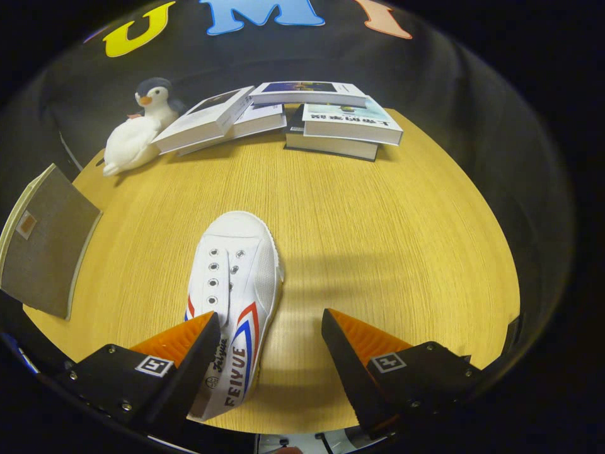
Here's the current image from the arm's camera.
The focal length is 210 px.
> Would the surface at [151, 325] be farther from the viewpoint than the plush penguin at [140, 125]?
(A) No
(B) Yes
(A) No
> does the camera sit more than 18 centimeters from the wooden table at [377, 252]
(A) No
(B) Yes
(B) Yes
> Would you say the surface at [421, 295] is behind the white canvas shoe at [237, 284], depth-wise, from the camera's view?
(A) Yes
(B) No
(A) Yes
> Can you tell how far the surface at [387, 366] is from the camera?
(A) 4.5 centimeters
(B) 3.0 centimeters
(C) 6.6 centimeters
(C) 6.6 centimeters
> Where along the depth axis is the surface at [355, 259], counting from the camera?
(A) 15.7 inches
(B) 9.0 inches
(B) 9.0 inches
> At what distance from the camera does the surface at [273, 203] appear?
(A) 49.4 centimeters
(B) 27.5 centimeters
(B) 27.5 centimeters
